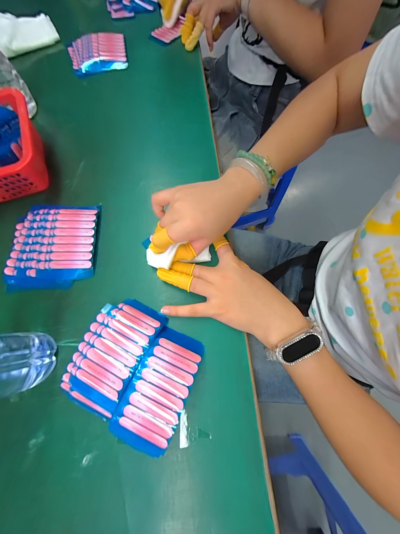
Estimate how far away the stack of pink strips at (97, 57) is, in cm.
39.2
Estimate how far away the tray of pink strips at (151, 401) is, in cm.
20.9
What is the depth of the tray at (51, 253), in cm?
26.9
